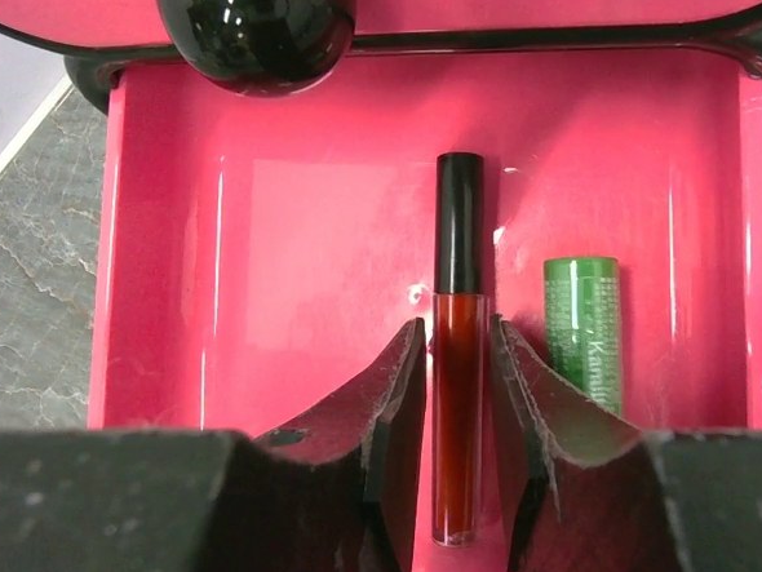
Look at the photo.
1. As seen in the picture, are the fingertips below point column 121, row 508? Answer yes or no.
no
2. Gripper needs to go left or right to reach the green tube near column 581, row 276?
right
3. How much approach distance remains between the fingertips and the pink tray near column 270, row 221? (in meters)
0.043m
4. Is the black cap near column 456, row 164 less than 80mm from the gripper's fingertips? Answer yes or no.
yes
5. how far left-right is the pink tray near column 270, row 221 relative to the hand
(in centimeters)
left 6.0cm
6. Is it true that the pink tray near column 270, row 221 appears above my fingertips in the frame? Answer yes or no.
yes
